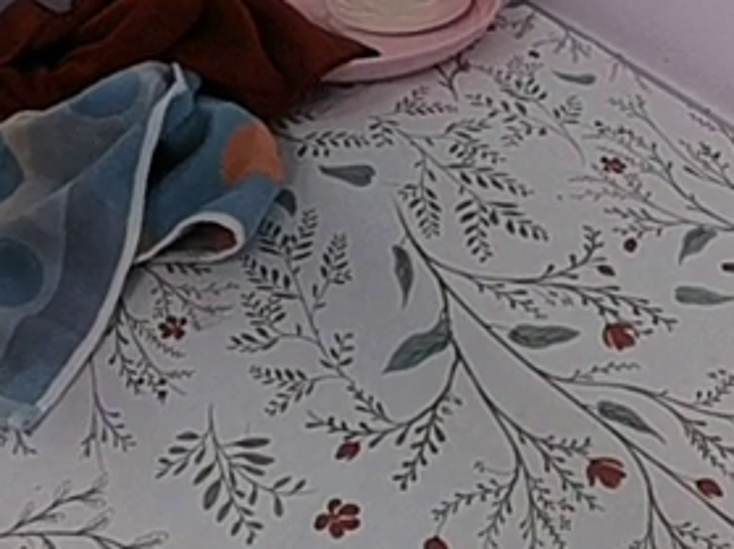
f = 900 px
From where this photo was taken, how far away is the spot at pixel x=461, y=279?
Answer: About 41.8 centimetres.
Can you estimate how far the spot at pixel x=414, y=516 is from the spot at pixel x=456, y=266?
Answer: About 13.7 centimetres.
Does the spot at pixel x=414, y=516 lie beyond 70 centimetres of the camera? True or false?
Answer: False.
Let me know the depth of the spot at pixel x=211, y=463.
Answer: About 35.1 centimetres.
